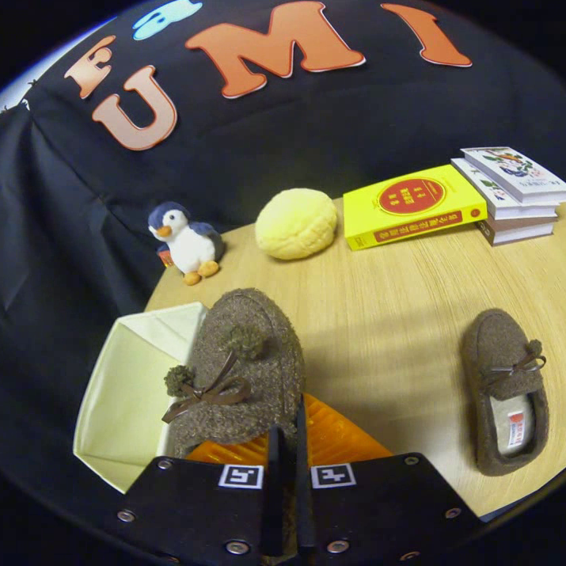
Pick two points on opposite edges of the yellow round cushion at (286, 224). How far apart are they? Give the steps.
Actual span ≈ 15.0 cm
Edge pixels: (255, 224), (336, 224)
Apparent span = 336 − 255 = 81 px
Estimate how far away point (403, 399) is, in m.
0.268
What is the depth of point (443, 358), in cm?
27.4
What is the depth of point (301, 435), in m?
0.094
